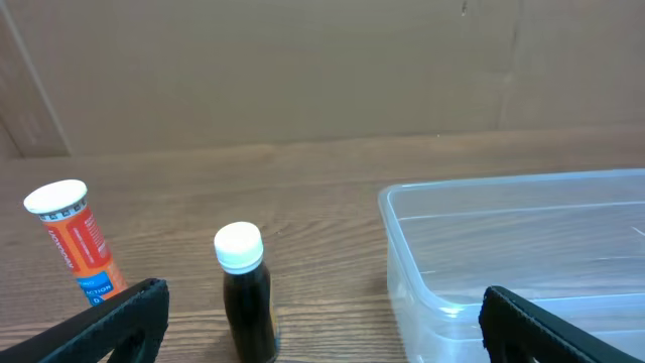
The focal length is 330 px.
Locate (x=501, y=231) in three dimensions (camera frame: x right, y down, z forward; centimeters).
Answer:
(16.5, 4.6, 30.4)

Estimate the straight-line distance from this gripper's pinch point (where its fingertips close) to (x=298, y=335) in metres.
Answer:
0.197

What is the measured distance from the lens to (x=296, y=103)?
0.591 metres

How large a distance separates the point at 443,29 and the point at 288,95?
0.286m

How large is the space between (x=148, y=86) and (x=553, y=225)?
24.17 inches

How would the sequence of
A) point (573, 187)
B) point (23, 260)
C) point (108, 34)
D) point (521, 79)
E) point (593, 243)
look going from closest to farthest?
point (573, 187) → point (593, 243) → point (23, 260) → point (108, 34) → point (521, 79)

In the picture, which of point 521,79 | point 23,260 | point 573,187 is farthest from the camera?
point 521,79

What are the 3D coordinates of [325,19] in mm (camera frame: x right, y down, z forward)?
(1, -265, 530)

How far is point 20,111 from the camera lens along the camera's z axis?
0.567 meters

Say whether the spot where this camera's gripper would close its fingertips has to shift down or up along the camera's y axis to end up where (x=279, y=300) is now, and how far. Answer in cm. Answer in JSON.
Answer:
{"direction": "down", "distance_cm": 7.5}

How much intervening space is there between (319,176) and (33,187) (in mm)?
450

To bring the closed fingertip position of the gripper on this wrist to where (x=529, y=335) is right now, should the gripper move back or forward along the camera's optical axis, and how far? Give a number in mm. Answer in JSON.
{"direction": "back", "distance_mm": 22}

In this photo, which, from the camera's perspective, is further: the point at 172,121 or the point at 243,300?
the point at 172,121

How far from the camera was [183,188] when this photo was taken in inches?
19.13

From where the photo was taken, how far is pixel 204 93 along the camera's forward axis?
573mm

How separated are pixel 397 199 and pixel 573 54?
54.8cm

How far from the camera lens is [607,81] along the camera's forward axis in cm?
60.4

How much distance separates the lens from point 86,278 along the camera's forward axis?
9.40 inches

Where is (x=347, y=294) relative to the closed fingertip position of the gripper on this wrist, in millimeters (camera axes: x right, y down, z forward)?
(22, 70, 208)

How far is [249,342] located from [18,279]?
28.5cm

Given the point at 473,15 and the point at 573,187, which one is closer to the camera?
the point at 573,187

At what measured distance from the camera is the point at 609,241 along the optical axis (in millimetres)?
319

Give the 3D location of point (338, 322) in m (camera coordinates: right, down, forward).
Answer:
(0.012, 0.119, 0.279)

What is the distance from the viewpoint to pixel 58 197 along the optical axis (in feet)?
0.708

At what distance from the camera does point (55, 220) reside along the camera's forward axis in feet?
0.695

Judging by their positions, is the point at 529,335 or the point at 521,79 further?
the point at 521,79

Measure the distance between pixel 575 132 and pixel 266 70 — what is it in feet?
1.907
